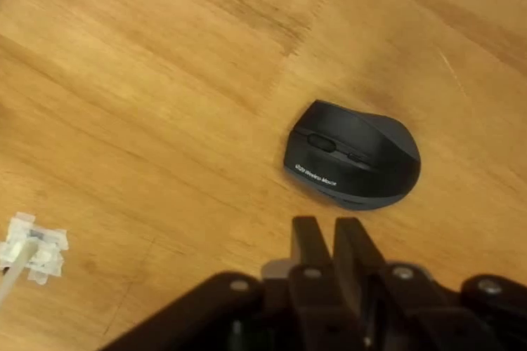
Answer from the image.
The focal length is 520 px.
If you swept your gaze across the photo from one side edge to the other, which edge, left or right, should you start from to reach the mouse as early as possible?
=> Right
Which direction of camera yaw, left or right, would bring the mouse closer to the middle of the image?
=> Right
